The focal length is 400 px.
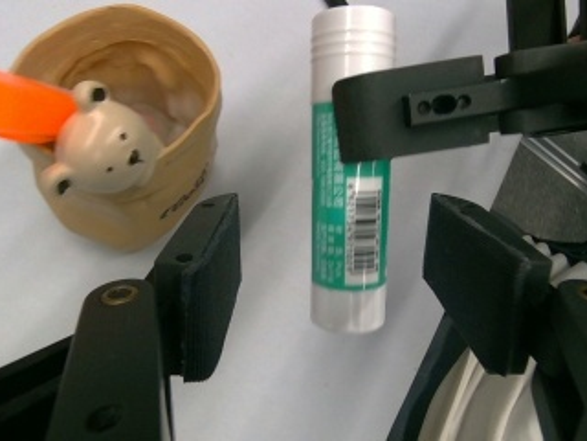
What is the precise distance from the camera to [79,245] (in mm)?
202

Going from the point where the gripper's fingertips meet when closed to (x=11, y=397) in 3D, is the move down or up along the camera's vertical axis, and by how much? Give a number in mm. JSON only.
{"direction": "down", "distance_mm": 24}

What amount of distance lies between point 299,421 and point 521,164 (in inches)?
45.35

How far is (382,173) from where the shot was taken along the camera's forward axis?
0.382 feet

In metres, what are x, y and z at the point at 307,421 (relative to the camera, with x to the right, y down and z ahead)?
(0.007, 0.101, 0.199)

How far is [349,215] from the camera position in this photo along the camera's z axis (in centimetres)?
11.6

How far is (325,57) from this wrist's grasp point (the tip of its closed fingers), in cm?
4.9

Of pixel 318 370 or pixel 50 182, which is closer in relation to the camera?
pixel 50 182

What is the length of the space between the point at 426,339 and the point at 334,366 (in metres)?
0.058

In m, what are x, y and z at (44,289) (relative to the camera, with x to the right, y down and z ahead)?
(-0.118, 0.033, 0.192)

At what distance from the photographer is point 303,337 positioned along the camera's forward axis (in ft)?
0.695

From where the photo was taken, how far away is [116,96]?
0.197 metres

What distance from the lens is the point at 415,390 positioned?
0.782 ft

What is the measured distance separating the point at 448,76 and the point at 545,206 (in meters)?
1.183

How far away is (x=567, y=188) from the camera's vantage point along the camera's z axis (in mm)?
1116

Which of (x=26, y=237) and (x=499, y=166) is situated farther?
(x=499, y=166)

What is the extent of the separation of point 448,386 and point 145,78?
9.50 inches

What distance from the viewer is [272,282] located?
0.218 meters

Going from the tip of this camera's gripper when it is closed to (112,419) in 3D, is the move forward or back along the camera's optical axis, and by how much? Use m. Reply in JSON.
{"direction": "back", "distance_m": 0.066}

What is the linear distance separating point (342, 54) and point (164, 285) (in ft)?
0.263

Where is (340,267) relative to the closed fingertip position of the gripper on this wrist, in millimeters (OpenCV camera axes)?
(0, 12, 9)

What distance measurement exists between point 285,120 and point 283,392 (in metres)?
0.158

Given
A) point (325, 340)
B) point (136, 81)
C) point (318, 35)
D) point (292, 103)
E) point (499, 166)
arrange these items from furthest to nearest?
point (499, 166), point (292, 103), point (325, 340), point (136, 81), point (318, 35)

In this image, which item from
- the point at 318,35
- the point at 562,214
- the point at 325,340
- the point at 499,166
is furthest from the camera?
the point at 562,214

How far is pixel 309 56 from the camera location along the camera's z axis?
0.893ft

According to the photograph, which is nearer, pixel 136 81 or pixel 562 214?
pixel 136 81

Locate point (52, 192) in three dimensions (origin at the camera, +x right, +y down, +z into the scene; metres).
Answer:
(-0.069, -0.008, 0.117)
